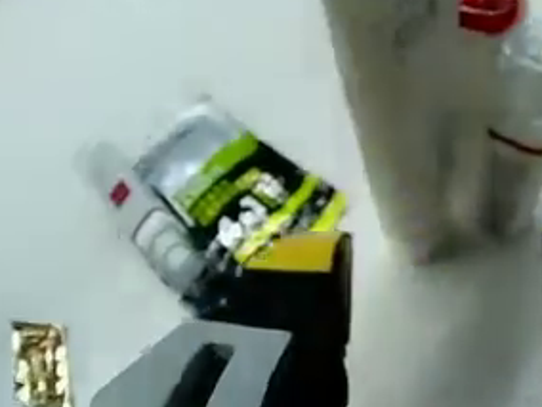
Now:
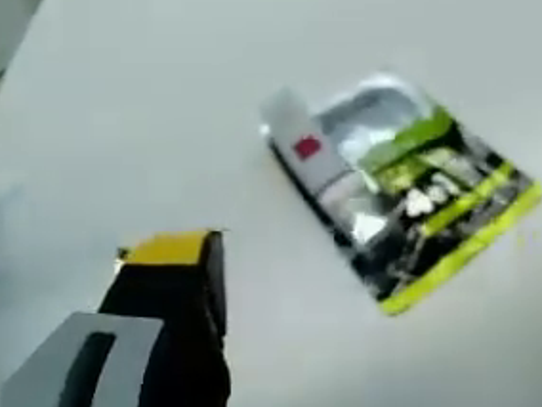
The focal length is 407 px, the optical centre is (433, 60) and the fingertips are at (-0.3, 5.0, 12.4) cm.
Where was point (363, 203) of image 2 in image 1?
[174, 240]
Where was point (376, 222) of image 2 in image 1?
[190, 257]
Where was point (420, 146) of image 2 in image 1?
[228, 172]
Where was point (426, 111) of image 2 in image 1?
[233, 136]
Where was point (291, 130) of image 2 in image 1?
[107, 180]
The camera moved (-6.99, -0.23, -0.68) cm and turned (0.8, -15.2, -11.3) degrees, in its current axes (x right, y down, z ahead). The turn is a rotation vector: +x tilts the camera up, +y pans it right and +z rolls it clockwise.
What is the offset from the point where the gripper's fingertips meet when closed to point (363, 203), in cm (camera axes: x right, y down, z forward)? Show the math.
Match in image 1: (174, 240)
Lens distortion: too large to triangulate
Depth ≈ 20.3 cm
Right of the camera ≈ -3.7 cm
Down from the camera ≈ 7.5 cm
From the fingertips = (right, down, depth) − fingertips = (-3.7, 7.5, 20.3) − (-0.3, 5.0, 12.4) = (-3.4, 2.5, 7.9) cm
If I closed now, would that point be between the fingertips? no
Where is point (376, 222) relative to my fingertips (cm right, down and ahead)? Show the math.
Match in image 1: (190, 257)
Lens distortion: too large to triangulate
Depth ≈ 20.4 cm
Right of the camera ≈ -3.0 cm
Down from the camera ≈ 8.7 cm
From the fingertips = (right, down, depth) − fingertips = (-3.0, 8.7, 20.4) − (-0.3, 5.0, 12.4) = (-2.7, 3.7, 8.0) cm
If I closed now, would that point be between the fingertips? no
